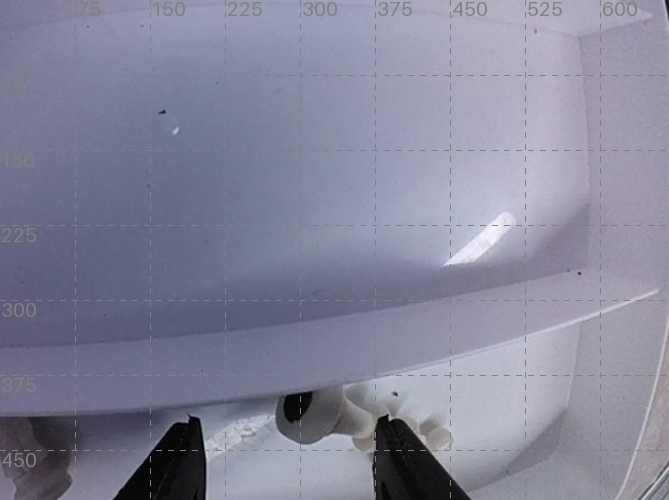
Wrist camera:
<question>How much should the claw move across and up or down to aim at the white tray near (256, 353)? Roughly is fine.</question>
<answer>left by 7 mm, then up by 20 mm</answer>
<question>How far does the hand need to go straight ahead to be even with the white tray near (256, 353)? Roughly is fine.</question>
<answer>9 mm</answer>
